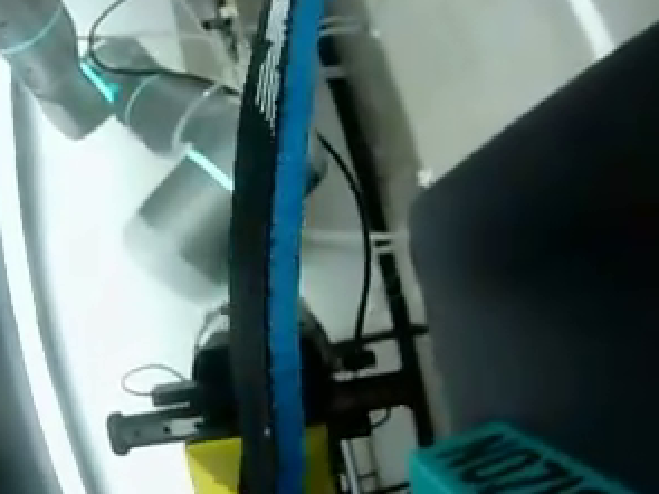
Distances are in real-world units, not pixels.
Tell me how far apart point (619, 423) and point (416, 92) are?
225.2 cm

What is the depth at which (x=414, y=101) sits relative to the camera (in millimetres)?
2429

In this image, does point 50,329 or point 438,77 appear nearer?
point 438,77

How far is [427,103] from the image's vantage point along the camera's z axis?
2.311 meters

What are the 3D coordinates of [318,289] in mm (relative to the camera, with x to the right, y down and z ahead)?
(-73, 278, 3089)

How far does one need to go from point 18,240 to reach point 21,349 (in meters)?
0.728

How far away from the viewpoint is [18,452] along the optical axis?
2.415 m

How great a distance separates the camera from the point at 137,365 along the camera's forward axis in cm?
284.1

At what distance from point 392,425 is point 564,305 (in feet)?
9.476

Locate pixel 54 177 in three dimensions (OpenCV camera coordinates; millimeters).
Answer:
(-1929, -585, 2958)

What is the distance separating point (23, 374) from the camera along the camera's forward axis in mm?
2380

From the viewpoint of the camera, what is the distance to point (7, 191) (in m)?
2.608

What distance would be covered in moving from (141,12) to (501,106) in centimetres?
283.4

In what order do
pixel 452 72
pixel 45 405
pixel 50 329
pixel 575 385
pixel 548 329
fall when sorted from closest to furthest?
1. pixel 575 385
2. pixel 548 329
3. pixel 452 72
4. pixel 45 405
5. pixel 50 329

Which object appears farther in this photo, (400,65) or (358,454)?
(358,454)

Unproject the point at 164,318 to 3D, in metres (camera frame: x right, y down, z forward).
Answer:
(-1.070, 0.441, 2.899)

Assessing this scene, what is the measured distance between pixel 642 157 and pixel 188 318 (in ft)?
9.489

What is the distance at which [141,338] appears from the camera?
286.7 cm

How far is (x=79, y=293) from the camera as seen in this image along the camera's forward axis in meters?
2.861

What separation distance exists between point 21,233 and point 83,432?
144.0cm

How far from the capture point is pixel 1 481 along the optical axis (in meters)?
2.341

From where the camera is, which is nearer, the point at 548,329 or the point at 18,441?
the point at 548,329

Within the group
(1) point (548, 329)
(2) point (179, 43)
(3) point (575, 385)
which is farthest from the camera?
(2) point (179, 43)
